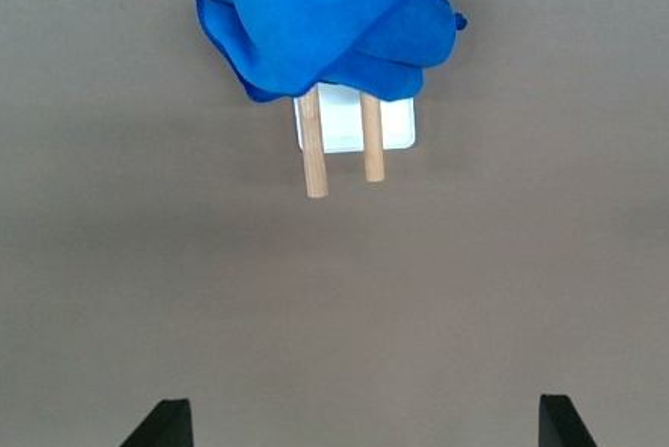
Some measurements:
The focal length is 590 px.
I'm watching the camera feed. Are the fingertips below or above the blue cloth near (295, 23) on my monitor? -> below
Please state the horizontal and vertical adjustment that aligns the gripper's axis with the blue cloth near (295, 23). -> 6 centimeters left; 15 centimeters up
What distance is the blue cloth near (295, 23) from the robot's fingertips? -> 27 centimeters
